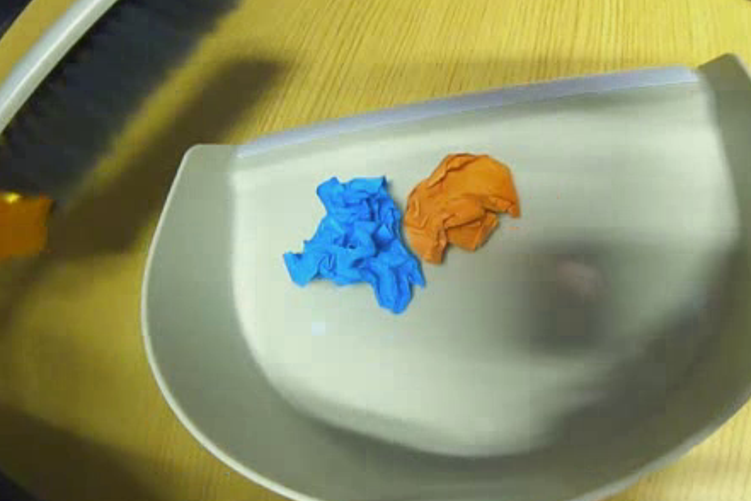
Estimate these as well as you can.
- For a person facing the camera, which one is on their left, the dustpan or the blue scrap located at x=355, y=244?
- the dustpan
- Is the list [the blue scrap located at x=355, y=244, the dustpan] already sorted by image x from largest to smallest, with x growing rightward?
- no
